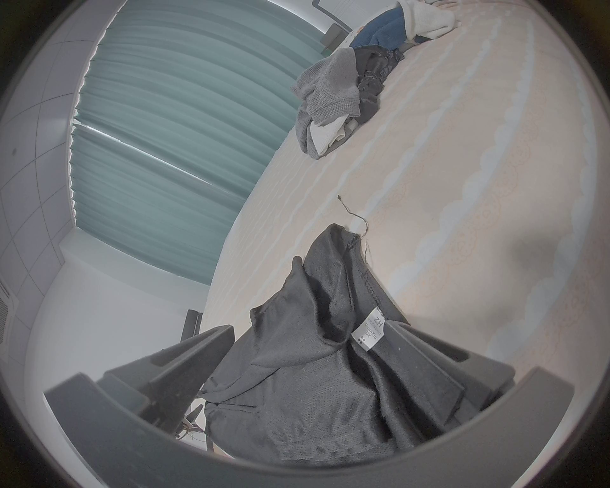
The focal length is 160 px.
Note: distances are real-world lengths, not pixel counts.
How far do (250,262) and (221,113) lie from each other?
4.644 ft

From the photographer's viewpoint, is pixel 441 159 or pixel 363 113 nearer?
pixel 441 159

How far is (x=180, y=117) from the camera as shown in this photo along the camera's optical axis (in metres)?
0.987

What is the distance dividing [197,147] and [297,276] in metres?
1.672

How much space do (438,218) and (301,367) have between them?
0.178 m

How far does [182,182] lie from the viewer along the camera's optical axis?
1.371 meters

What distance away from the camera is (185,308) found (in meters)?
1.959

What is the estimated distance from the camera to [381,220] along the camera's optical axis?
0.482ft

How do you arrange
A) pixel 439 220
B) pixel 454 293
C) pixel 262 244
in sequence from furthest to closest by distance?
1. pixel 262 244
2. pixel 439 220
3. pixel 454 293

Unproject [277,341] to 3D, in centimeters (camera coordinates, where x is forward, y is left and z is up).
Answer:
(17.9, 3.2, -11.6)

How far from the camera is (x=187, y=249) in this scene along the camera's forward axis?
6.242 ft

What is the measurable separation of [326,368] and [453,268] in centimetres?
12.1

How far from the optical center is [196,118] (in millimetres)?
1040

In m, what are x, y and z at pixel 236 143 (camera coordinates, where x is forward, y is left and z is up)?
(1.260, 0.606, 0.892)

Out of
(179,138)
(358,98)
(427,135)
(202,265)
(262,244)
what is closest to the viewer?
(427,135)

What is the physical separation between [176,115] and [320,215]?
1.717m

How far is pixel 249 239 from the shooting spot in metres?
0.583

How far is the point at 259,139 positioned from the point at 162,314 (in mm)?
2445

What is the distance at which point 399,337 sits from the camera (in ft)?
0.238

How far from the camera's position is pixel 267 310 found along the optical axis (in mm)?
234

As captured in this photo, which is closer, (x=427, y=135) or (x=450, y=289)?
(x=450, y=289)

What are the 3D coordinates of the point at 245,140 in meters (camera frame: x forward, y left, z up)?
(1.255, 0.520, 0.915)

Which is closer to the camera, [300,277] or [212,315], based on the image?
[300,277]
